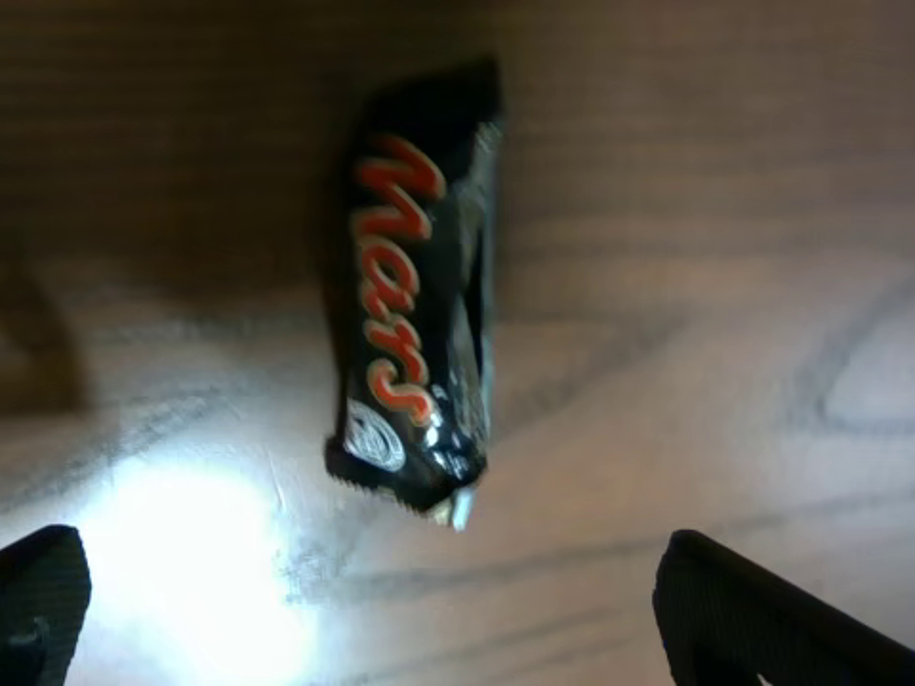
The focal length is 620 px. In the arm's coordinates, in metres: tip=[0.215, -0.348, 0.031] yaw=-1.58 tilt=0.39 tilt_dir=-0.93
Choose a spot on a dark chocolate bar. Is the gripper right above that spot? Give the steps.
Dark chocolate bar: at (406, 450)
Spot straight below the gripper: (304, 460)
Offset right in the picture ≈ 0.014 m
Offset up in the picture ≈ 0.010 m
Picture right, in the arm's axes = (cos(yaw), sin(yaw)) = (cos(-1.58), sin(-1.58)) = (-0.009, -1.000)
Picture up, in the arm's axes = (-sin(yaw), cos(yaw)) = (1.000, -0.009)
Move = offset right · picture right + offset up · picture up = 0.014 · (-0.009, -1.000) + 0.010 · (1.000, -0.009) = (0.010, -0.014) m
Target = tip + move = (0.215, -0.348) + (0.010, -0.014) = (0.225, -0.362) m
Length of the move = √(0.010² + (-0.014)²) = 0.017 m
Lined up (within 0.02 m)? 0.017 < 0.02, so yes
